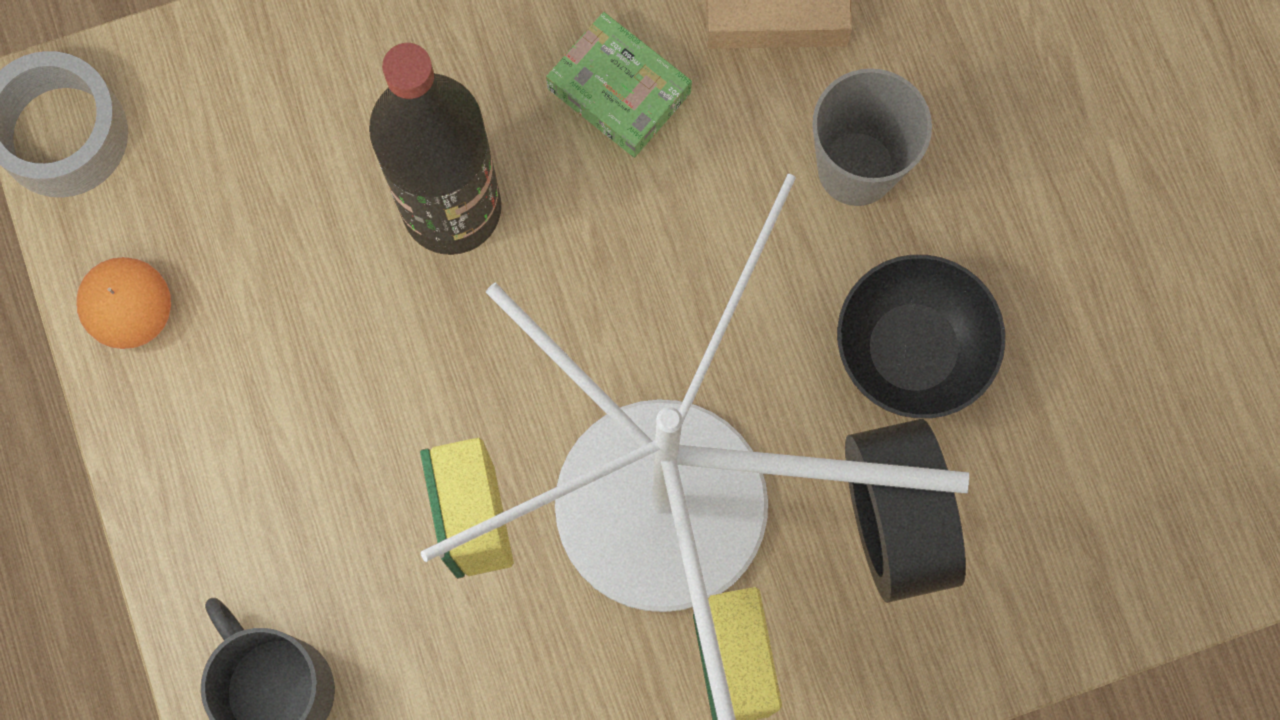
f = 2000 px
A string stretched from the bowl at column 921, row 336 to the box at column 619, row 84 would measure 0.29 m.
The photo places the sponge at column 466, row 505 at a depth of 1.13 m.
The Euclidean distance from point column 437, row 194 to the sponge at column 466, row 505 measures 0.29 m.
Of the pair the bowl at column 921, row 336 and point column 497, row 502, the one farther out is the bowl at column 921, row 336.
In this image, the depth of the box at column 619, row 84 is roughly 1.50 m.
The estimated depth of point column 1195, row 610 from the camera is 1.45 m.
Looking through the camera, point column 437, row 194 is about 1.35 m away.
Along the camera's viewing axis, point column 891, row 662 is 1.44 m out.
